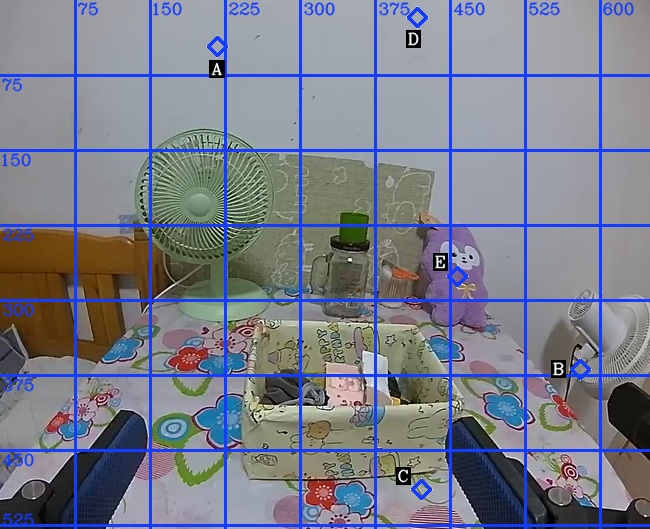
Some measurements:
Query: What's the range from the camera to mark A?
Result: about 62.0 centimeters
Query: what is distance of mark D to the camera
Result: about 62.0 centimeters
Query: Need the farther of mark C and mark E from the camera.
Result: mark E
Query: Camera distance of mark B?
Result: about 71.4 centimeters
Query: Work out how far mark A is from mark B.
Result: about 110.4 centimeters
